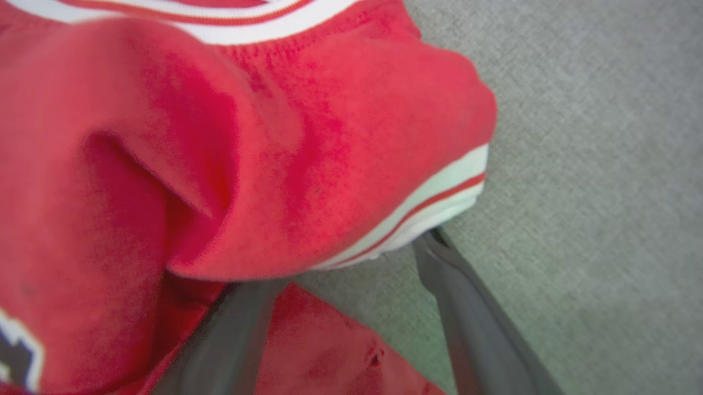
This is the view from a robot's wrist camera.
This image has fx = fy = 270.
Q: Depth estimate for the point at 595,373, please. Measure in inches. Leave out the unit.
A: 3.8
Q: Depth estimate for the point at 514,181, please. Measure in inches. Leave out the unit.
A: 3.7
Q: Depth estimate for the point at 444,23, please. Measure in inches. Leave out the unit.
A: 3.7
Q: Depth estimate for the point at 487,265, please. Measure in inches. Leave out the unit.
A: 3.7
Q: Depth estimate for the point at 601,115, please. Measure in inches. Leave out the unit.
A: 3.7
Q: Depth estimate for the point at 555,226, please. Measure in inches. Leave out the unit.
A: 3.7
